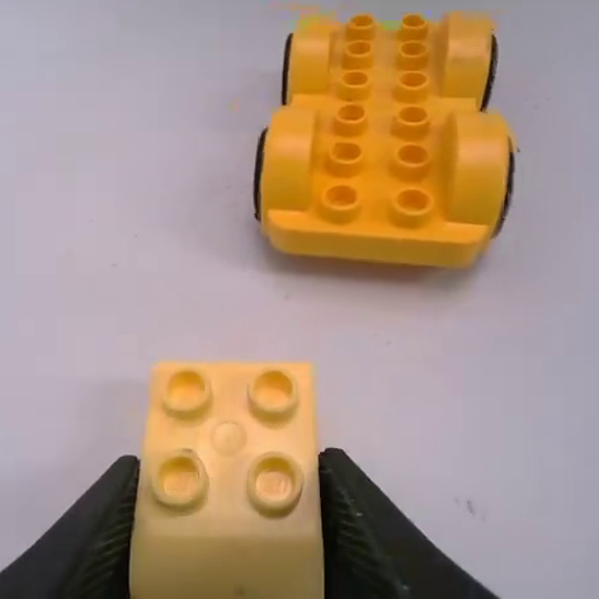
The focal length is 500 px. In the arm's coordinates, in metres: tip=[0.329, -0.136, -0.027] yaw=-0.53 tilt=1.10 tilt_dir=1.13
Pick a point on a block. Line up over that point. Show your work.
Block: pixel (230, 434)
Where the gripper would land: (231, 479)
Error right in the image ≈ 0.001 m
Error up in the image ≈ 0.005 m
Image right, in the arm's axes = (cos(yaw), sin(yaw)) = (cos(-0.53), sin(-0.53)) = (0.863, -0.506)
Image up, in the arm's axes = (-sin(yaw), cos(yaw)) = (0.506, 0.863)
Move = error right × image right + error up × image up = 0.001 × (0.863, -0.506) + 0.005 × (0.506, 0.863) = (0.003, 0.004) m
New position = tip + move = (0.329, -0.136) + (0.003, 0.004) = (0.332, -0.132) m
Distance to move = √(0.003² + 0.004²) = 0.005 m
Already lined up (within 0.02 m)? 0.005 < 0.02, so yes
